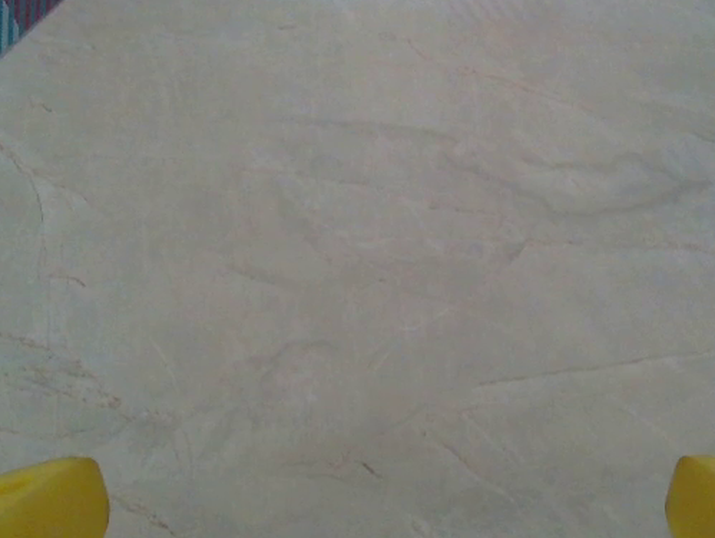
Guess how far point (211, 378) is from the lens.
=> approximately 169mm
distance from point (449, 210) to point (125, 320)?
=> approximately 117mm
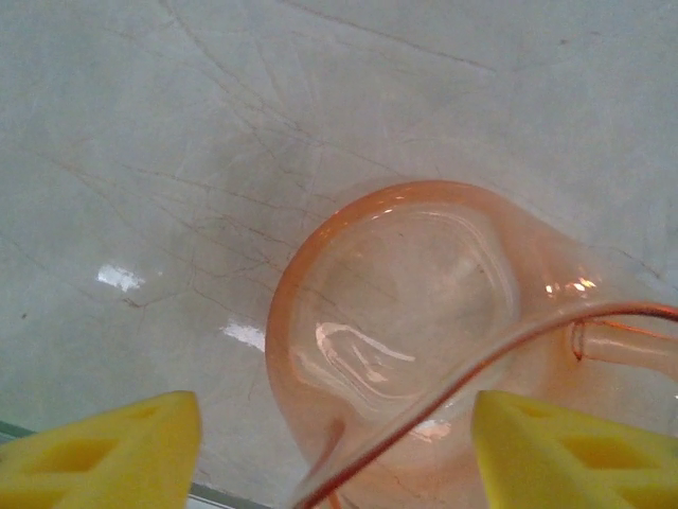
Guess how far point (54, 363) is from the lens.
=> approximately 134mm
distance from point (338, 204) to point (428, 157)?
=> approximately 34mm
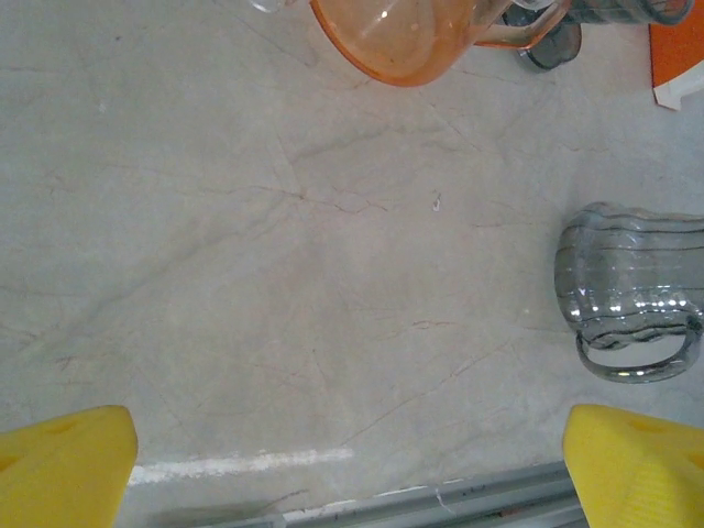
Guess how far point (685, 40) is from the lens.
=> approximately 383mm
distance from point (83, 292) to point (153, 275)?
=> approximately 26mm
